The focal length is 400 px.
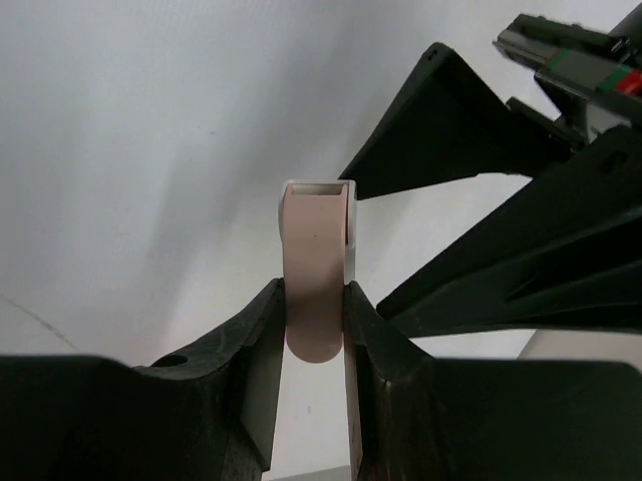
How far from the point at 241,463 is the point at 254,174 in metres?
0.234

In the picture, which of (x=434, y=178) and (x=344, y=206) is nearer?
(x=344, y=206)

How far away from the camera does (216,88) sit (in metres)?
0.250

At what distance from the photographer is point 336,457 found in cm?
53.5

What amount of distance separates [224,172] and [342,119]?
97 mm

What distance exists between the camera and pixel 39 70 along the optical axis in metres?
0.209

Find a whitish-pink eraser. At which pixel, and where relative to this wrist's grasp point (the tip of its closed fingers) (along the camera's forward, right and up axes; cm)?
[318,241], offset (-1.7, 0.2, 1.8)

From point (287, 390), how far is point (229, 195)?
0.238 meters

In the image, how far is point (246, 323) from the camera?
3.91 inches

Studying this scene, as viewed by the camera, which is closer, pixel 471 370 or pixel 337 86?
pixel 471 370

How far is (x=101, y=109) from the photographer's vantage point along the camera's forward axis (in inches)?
9.02

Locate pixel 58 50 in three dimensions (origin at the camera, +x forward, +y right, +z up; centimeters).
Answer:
(20.8, -14.5, 10.0)

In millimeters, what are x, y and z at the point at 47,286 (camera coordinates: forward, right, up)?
(264, -191, -33)

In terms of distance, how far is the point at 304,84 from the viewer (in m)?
0.273

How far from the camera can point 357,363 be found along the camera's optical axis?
0.073 m

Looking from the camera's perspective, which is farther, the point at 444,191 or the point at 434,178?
the point at 444,191

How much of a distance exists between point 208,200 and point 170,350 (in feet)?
0.455

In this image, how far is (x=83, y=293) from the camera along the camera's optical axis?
0.276 m
